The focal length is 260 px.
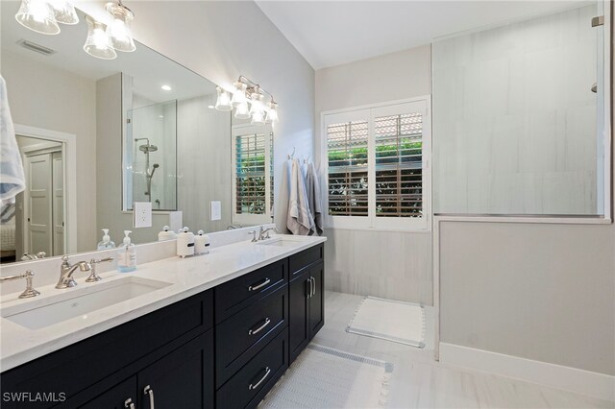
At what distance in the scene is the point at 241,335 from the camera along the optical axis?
4.09ft

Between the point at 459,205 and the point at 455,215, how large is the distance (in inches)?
5.1

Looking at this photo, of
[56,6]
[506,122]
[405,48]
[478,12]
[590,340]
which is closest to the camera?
[56,6]

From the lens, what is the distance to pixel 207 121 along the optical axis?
1880mm

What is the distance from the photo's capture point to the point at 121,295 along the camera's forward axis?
1115mm

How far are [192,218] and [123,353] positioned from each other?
3.39 ft

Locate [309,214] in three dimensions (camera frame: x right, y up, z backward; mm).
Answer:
(25, -107, -2793)

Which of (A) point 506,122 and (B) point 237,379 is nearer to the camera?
(B) point 237,379

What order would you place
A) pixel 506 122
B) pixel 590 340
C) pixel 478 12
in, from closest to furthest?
pixel 590 340
pixel 506 122
pixel 478 12

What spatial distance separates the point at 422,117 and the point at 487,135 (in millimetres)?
990

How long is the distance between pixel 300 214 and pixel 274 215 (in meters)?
0.29

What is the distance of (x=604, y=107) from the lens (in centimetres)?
163

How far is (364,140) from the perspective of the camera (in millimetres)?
3244

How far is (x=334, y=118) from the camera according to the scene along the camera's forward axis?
341cm

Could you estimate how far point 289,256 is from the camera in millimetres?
1692

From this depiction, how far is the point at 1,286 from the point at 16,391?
1.77 feet

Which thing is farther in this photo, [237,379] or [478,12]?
[478,12]

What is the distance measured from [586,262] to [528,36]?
170 cm

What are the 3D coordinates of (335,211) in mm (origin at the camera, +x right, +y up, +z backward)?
(366, -93, -3400)

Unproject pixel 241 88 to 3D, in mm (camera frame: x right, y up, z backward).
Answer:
(-509, 895, -2037)

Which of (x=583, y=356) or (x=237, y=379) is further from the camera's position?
(x=583, y=356)

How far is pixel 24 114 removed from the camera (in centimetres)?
99

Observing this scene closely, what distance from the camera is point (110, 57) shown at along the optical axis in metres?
1.25
